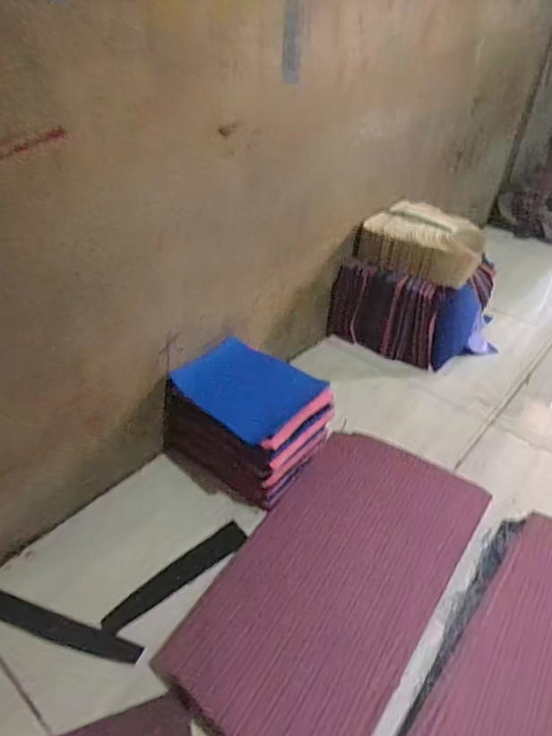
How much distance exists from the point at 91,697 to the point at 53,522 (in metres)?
0.266

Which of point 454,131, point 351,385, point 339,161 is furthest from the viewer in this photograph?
point 454,131

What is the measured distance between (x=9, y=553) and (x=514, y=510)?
770 mm

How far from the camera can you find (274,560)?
0.711 m

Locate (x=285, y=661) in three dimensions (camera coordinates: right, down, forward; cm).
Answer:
(1.1, 34.3, 60.0)

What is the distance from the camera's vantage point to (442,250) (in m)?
1.015

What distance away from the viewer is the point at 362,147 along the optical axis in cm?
98.1

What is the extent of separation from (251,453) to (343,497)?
0.158m

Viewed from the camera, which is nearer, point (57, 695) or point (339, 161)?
point (57, 695)

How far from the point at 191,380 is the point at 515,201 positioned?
143.6 cm

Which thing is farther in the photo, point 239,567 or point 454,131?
point 454,131

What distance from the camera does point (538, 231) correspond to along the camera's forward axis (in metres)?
1.740

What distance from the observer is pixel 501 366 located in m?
1.140

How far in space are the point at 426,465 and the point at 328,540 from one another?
22.7 cm

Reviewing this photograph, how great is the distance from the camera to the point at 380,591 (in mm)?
674

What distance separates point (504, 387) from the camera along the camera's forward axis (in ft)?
3.614

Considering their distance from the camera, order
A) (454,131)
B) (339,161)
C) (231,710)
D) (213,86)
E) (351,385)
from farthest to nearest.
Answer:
(454,131), (351,385), (339,161), (213,86), (231,710)

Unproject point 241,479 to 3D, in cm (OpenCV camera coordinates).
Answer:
(-5.5, 17.7, 81.5)

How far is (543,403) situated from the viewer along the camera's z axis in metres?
1.070

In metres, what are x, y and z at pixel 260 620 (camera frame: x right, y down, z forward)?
(-0.020, 0.316, 0.643)

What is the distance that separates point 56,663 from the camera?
2.151 ft

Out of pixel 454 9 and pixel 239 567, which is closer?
pixel 239 567

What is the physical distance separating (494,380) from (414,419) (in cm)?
23.8
